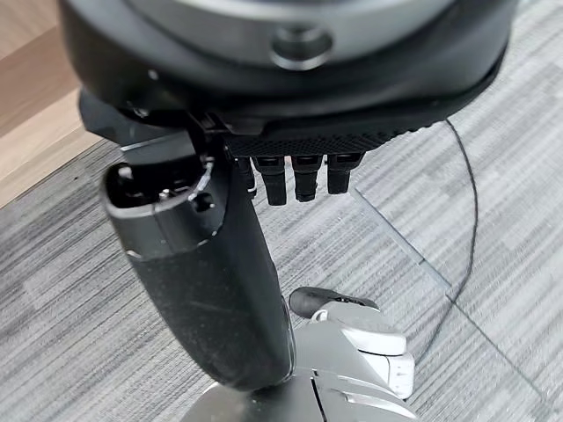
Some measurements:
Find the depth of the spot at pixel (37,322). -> Approx. 54.6 cm
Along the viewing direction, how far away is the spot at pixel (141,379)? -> Approx. 50.8 cm
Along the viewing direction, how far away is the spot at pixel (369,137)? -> Approx. 7.2 cm
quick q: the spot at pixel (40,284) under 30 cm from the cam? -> No
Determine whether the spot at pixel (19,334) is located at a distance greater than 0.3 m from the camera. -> Yes
